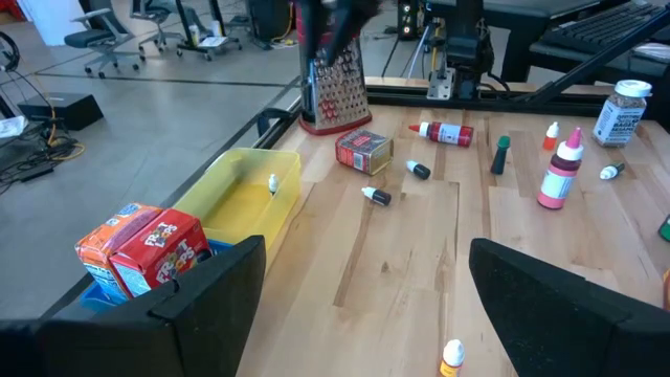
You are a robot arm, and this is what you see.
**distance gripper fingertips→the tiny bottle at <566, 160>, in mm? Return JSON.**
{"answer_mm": 381}

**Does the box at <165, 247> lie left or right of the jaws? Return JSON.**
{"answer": "left"}

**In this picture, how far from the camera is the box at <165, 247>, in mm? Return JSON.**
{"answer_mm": 304}

